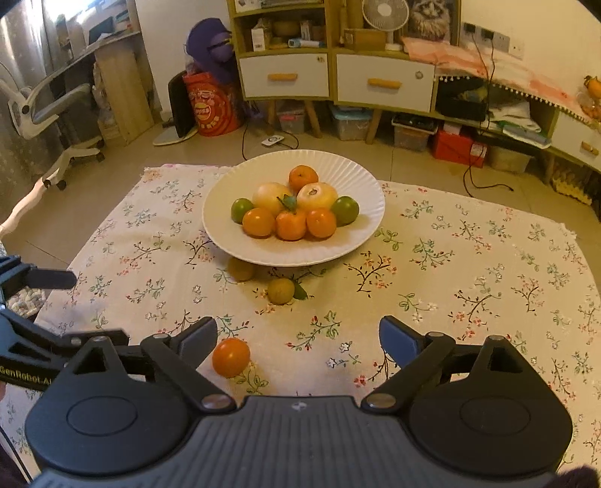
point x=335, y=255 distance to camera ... 0.253 m.
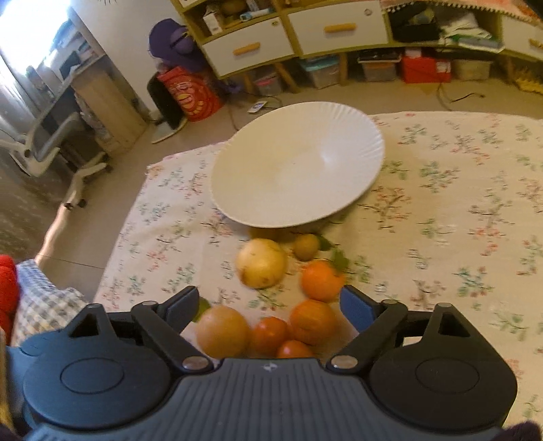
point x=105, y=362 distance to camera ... 0.048 m.
